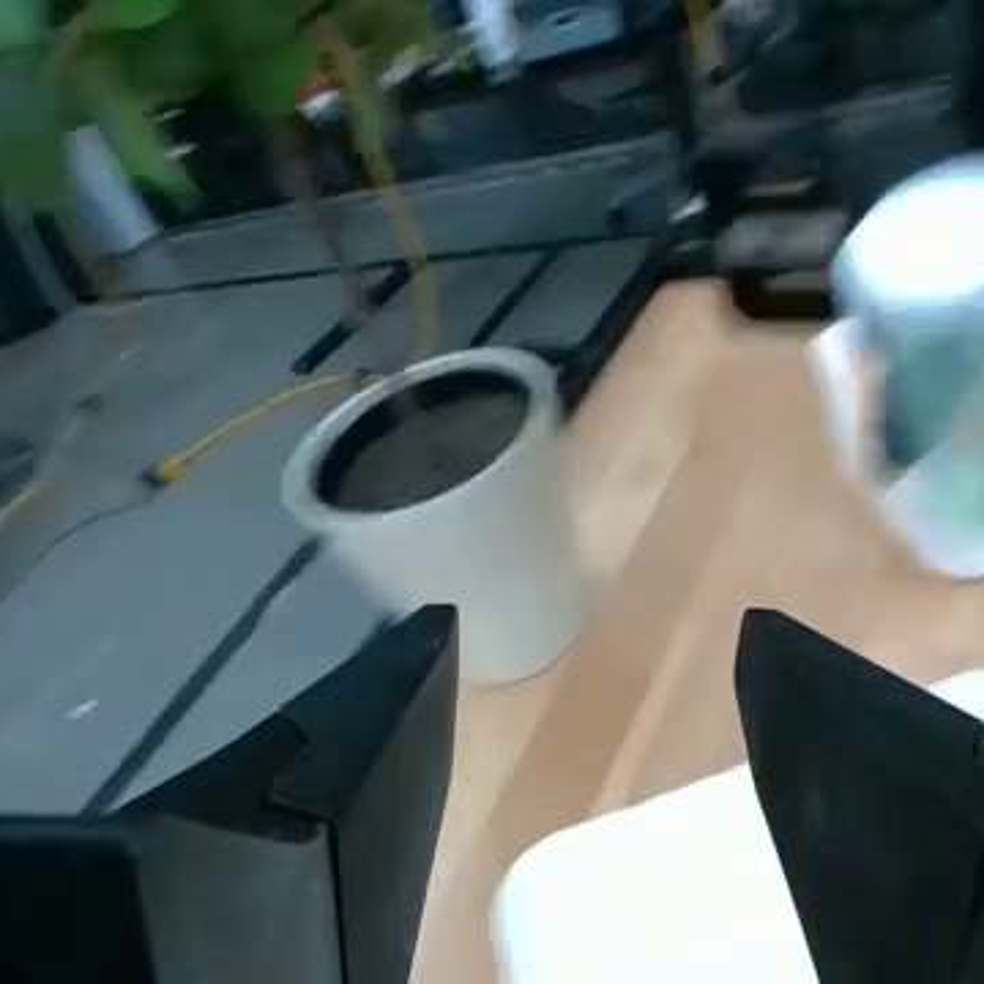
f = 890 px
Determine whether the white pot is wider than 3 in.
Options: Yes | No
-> Yes
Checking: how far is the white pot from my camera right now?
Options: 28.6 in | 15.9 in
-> 15.9 in
